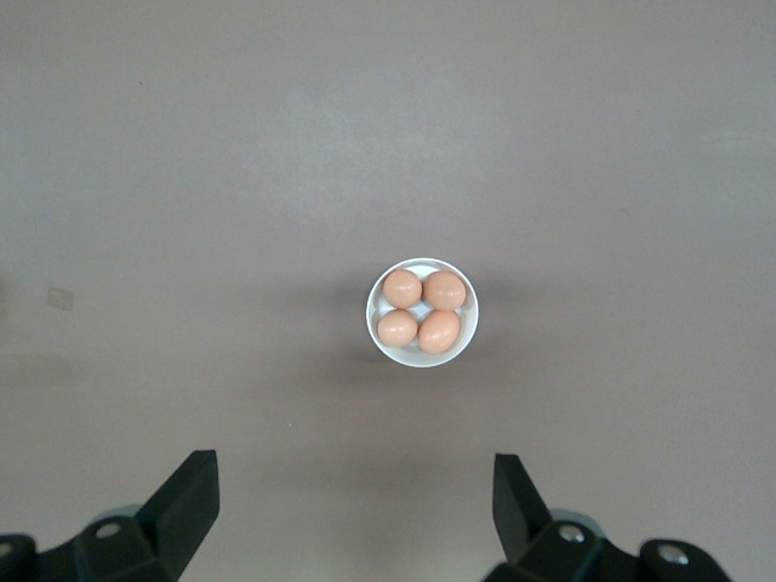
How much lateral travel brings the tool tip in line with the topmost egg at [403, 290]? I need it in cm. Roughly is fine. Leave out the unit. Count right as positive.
+3
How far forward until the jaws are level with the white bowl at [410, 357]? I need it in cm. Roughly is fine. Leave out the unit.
35
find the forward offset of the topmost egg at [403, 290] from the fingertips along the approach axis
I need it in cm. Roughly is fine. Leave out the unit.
33
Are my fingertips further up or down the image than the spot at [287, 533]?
Up.
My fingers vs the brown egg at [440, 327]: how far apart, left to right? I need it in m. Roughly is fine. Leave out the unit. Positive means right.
+0.07
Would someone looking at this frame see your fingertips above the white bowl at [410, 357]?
No.
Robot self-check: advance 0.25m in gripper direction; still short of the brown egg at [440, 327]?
Yes.
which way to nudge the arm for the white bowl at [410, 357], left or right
right
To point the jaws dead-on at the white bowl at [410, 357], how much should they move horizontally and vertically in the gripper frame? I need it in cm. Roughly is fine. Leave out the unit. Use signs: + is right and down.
(+4, +5)
